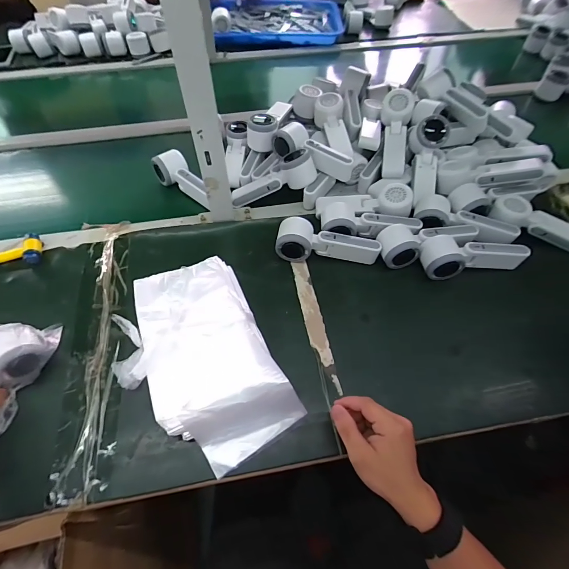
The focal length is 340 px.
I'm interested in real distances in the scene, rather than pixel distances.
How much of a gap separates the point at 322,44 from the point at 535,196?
79.2 cm

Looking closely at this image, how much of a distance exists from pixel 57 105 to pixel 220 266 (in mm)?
1642

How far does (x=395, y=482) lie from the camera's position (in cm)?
35.6

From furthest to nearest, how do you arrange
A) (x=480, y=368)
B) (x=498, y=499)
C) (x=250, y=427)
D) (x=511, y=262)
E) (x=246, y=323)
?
1. (x=498, y=499)
2. (x=480, y=368)
3. (x=511, y=262)
4. (x=246, y=323)
5. (x=250, y=427)

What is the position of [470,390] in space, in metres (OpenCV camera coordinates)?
(0.249, 0.142, 0.454)

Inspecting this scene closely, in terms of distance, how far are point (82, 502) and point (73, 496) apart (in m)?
0.012

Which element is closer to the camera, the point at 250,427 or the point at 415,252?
the point at 250,427

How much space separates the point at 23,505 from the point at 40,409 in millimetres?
111

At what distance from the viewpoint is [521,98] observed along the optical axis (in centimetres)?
89.7

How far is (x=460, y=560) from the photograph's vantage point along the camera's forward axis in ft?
1.130

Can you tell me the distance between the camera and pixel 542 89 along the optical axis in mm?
833

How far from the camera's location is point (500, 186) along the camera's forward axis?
603mm

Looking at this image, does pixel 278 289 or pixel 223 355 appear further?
pixel 278 289

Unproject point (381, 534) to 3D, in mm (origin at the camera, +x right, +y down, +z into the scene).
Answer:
(136, 353, 475)

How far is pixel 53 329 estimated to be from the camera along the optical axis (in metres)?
0.485

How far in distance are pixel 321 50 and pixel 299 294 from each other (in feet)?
2.998

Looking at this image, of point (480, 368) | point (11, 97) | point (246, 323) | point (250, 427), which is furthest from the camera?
point (11, 97)

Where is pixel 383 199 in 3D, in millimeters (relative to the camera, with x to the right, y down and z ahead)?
(172, -147, 587)

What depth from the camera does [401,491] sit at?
0.354 meters

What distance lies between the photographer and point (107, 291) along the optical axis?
525mm

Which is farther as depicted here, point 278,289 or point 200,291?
point 278,289

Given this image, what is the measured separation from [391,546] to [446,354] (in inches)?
10.89

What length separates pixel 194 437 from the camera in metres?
0.399
